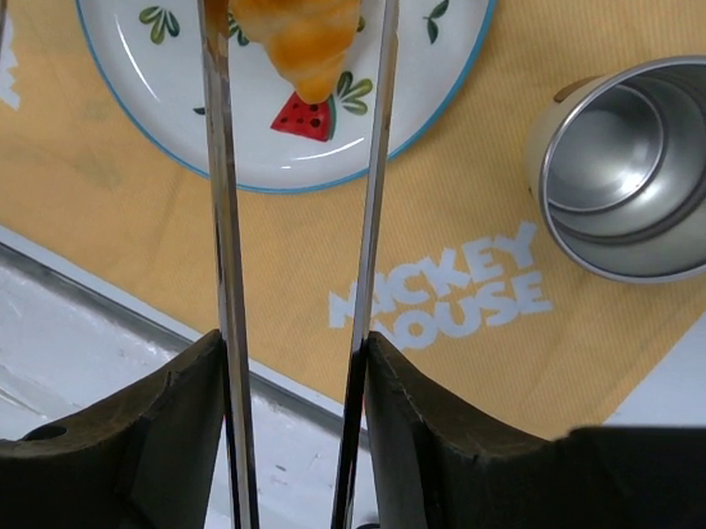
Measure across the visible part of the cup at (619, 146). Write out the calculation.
True size ≈ 7.2 cm
Opposite edges: (619, 74), (619, 279)
Size in the image = 279 - 74 = 205 px
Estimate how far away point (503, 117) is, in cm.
24.5
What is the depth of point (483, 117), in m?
0.25
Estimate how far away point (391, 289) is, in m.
0.29
